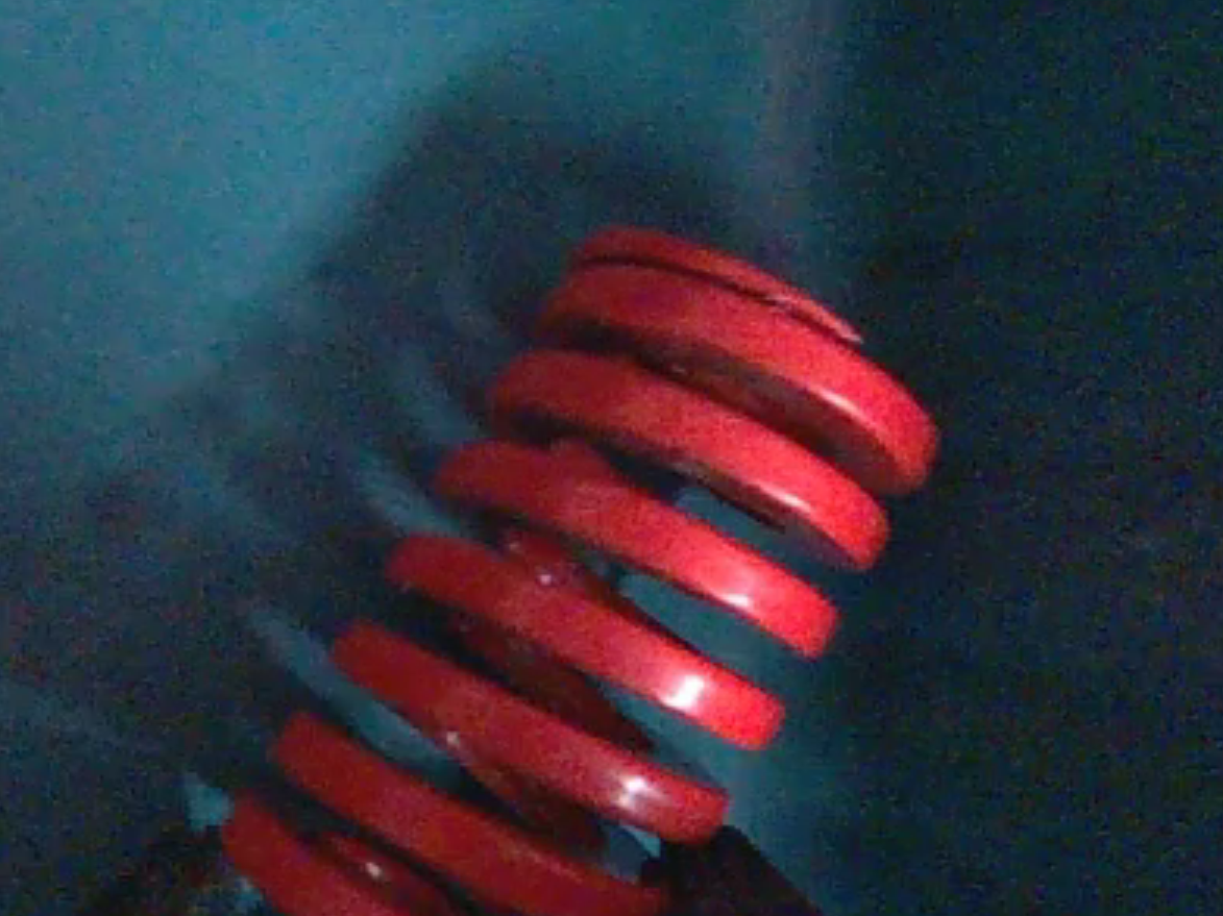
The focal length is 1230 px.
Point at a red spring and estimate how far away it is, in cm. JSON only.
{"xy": [461, 908], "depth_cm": 8.5}
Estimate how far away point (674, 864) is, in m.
0.084
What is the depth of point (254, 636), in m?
0.096
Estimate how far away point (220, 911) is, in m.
0.088
